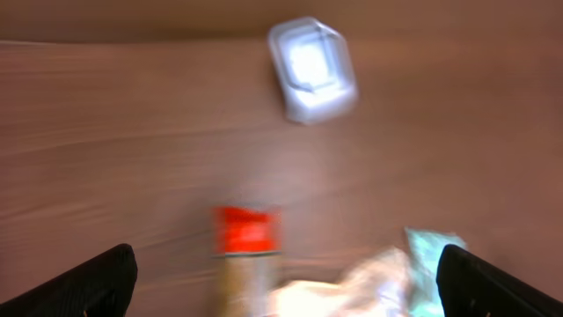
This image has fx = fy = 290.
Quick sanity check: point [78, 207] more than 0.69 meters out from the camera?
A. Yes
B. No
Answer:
B
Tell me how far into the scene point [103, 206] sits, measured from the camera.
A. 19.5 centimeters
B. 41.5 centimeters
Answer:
B
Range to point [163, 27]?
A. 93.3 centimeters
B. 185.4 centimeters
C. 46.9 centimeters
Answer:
C
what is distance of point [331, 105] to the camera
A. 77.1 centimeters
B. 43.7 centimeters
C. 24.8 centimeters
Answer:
B
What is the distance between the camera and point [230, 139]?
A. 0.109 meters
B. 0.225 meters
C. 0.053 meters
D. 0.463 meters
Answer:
D
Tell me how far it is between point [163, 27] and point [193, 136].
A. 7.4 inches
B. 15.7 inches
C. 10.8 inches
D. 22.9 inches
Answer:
A
